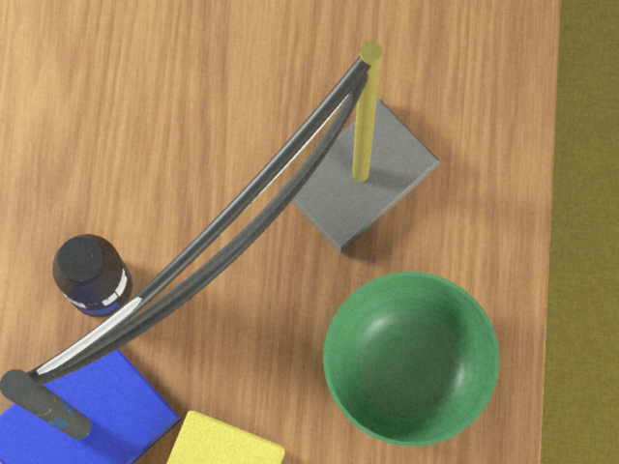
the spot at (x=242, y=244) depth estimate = 42.7 inches.
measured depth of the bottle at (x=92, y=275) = 43.3 inches.
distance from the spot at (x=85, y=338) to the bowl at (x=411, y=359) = 11.6 inches.
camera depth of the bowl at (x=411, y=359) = 46.6 inches.
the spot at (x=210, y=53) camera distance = 48.7 inches.
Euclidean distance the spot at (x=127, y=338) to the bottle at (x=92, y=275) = 3.0 inches.
